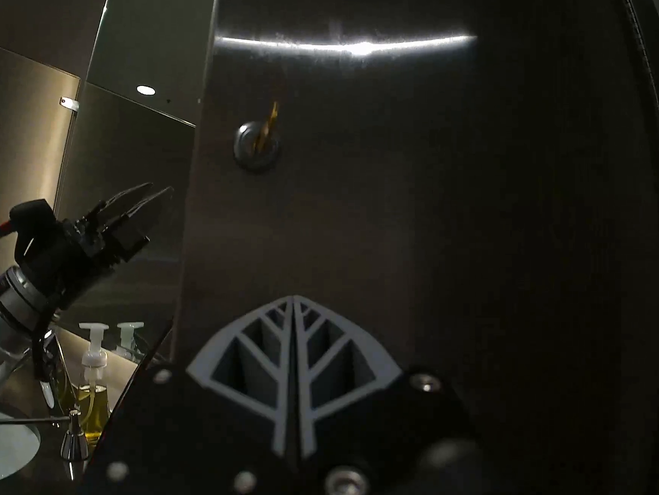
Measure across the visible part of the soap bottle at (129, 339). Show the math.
True size ≈ 6.7 cm
Opposite edges: (129, 359), (130, 322)
Apparent size = √((130 − 129)² + (359 − 322)²) = 37 px
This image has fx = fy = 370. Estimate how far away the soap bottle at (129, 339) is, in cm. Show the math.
Distance from the camera = focal length × true size / apparent size = 370 × 6.7 / 37 = 67.0 cm
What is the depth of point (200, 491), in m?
0.052
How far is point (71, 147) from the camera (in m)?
1.096
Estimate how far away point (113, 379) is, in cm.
62.9
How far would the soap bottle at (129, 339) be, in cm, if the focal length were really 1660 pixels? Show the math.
Distance from the camera = focal length × true size / apparent size = 1660 × 6.7 / 37 = 300.6 cm
